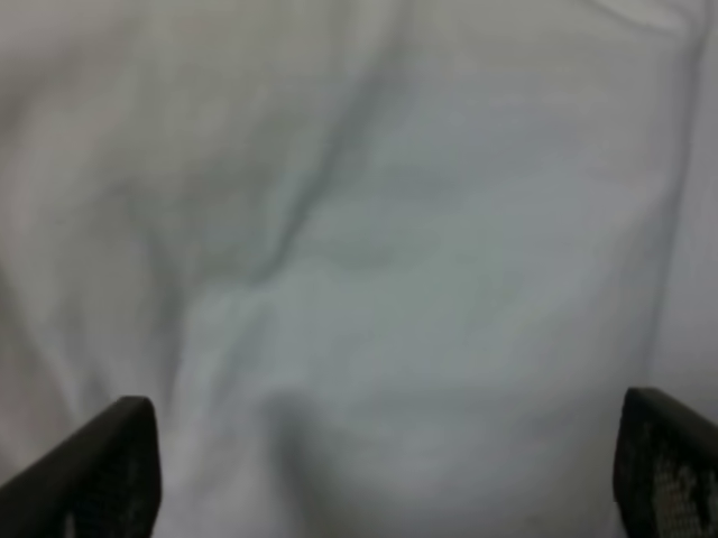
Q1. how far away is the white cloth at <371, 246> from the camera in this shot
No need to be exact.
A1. Roughly 18 cm.

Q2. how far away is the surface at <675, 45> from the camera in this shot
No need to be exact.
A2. Roughly 17 cm.

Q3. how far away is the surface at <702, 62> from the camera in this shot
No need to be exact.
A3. Roughly 17 cm.

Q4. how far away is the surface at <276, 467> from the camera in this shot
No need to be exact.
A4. Roughly 19 cm.

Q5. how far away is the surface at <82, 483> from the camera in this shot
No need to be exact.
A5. Roughly 10 cm.

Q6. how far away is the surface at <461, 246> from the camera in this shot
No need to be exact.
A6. Roughly 18 cm.

